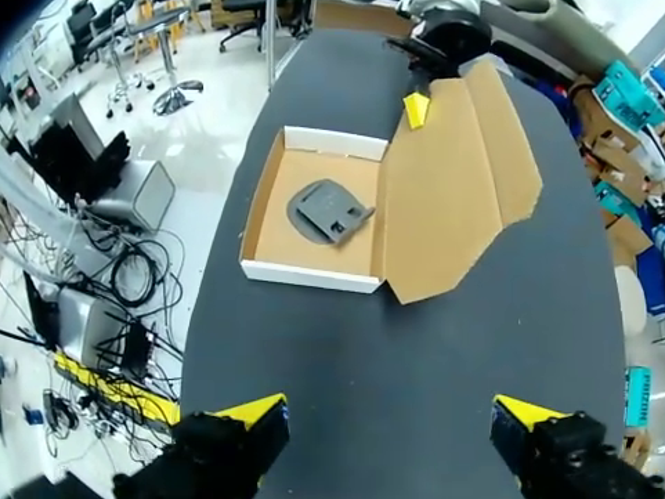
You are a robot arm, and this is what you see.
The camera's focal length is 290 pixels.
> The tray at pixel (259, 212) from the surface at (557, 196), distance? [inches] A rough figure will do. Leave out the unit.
20
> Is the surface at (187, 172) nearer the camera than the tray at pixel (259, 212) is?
no
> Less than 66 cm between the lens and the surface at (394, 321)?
yes
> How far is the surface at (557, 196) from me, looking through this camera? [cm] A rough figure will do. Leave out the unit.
42
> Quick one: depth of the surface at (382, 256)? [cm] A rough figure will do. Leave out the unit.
30
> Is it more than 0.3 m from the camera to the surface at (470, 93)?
no
